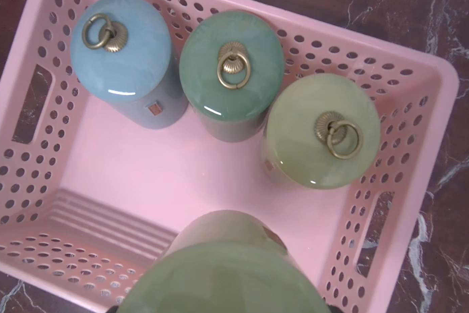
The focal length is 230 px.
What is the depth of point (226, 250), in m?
0.072
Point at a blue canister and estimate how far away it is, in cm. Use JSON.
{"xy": [120, 55], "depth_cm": 16.9}
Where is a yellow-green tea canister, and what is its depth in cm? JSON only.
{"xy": [219, 304], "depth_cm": 6.8}
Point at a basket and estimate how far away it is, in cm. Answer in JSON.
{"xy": [19, 185], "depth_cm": 21.9}
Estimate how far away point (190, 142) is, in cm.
25.8
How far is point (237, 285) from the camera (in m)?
0.069
